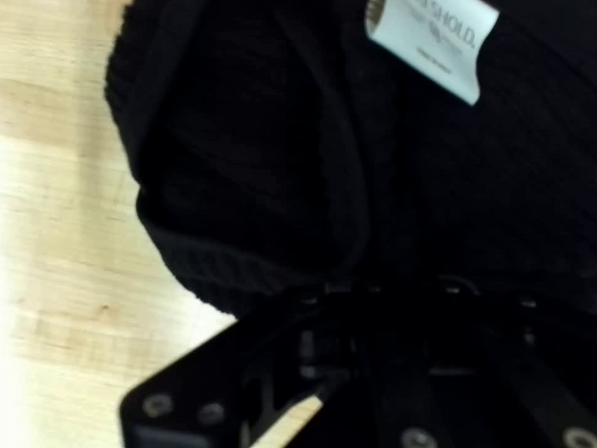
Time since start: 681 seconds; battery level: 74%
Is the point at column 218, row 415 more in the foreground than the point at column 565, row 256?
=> Yes
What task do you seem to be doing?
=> You seem to be handling or folding a dark cloth on a wooden surface.
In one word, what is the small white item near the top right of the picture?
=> Label
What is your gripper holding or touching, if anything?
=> It appears to be touching dark fabric
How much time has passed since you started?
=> 681 seconds
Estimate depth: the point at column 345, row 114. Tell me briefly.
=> About 15.6 cm from the camera.
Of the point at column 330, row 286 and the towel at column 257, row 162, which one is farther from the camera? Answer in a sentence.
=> My answer is the towel at column 257, row 162.
